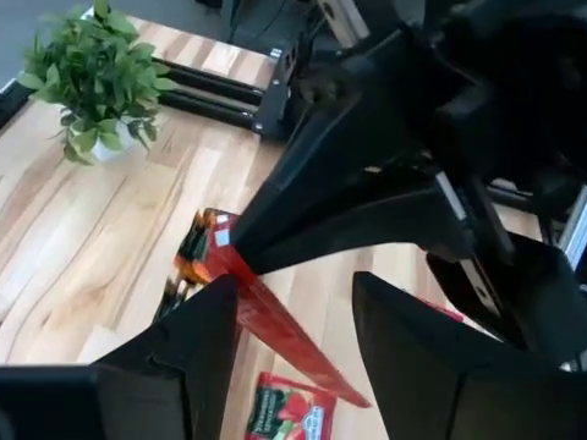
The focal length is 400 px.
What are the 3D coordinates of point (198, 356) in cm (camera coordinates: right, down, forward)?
(-1.6, 2.3, 6.4)

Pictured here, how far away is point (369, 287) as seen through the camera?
0.095 meters

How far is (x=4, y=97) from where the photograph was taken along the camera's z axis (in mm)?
467

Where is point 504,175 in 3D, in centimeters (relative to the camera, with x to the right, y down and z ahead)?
(6.4, -1.4, 12.6)

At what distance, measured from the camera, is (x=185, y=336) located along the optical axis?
0.068 metres

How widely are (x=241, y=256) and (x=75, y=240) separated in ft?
1.155

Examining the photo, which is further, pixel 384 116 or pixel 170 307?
pixel 170 307

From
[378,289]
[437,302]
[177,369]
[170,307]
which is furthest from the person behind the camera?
[437,302]

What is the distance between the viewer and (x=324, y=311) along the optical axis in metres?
0.428

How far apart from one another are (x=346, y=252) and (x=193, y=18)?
5.356 feet

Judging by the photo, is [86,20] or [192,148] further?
[192,148]

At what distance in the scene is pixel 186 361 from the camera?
0.199 ft

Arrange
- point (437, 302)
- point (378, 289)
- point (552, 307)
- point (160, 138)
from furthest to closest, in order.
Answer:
1. point (160, 138)
2. point (437, 302)
3. point (552, 307)
4. point (378, 289)

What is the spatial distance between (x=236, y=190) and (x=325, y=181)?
380mm

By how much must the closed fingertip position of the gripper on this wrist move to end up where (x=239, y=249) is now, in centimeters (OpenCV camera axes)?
(-1.9, -1.0, 2.1)

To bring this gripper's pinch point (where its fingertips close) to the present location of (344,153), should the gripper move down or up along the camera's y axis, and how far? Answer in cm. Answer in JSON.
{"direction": "up", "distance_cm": 4.0}

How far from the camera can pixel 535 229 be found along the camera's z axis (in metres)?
0.575

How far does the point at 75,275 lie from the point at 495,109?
39.8 cm

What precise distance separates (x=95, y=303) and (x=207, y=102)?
0.321 metres

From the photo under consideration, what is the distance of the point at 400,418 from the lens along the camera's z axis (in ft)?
0.262

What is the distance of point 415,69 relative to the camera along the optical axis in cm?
11.8

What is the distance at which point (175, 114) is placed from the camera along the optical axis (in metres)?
0.553

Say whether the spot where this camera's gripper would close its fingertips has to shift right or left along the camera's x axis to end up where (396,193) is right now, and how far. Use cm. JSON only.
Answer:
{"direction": "right", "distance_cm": 3.1}

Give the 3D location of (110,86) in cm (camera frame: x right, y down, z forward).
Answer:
(-18.6, -13.6, 38.9)

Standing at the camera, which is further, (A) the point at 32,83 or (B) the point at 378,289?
(A) the point at 32,83

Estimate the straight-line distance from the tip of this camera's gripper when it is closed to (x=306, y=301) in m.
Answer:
0.327

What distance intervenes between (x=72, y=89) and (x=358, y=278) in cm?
40.5
